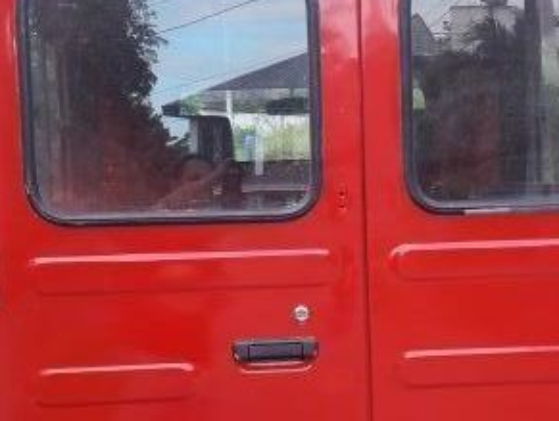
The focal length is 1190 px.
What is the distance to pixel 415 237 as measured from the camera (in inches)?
116

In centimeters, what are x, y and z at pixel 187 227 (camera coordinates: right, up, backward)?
(-22, -4, -294)

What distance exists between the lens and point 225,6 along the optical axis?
9.67 feet

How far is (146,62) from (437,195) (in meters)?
0.78

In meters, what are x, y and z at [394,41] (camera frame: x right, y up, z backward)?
(0.28, 0.41, -2.93)

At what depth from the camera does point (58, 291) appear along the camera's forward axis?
115 inches

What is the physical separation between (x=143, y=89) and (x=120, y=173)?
0.21 meters

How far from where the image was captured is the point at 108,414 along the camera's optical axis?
2.94 metres

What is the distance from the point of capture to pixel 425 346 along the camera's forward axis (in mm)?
2944

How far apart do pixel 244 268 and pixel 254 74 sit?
48cm

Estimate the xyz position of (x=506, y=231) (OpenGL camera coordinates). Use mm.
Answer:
(566, -52, -2946)

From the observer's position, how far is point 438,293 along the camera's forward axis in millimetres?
2936

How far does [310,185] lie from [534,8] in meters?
0.72

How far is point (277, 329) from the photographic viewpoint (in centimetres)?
294

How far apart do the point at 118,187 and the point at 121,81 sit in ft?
0.85

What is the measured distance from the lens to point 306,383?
9.64 ft

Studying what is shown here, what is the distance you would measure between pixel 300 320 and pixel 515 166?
0.67m

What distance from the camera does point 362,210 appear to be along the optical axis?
294 cm
